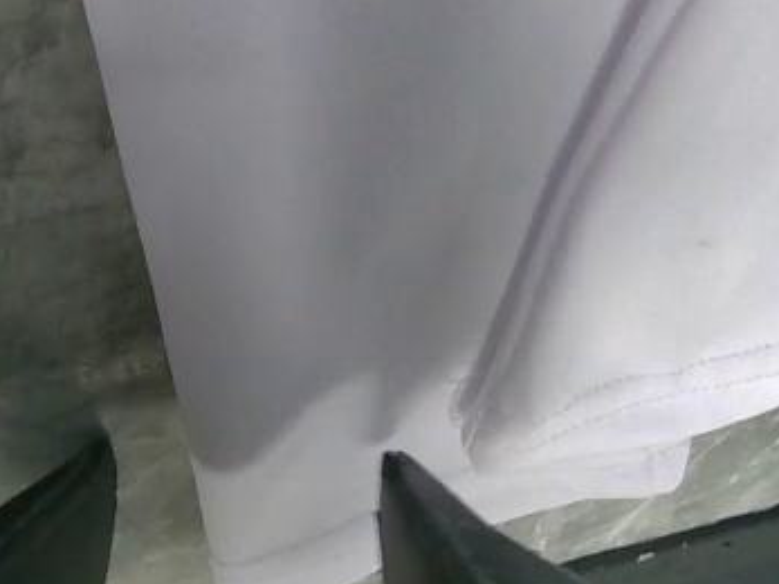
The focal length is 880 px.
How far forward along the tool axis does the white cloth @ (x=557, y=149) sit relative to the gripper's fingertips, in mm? 24 millimetres from the fingertips.
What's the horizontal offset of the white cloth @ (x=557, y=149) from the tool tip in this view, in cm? Around 4.6 centimetres to the right.
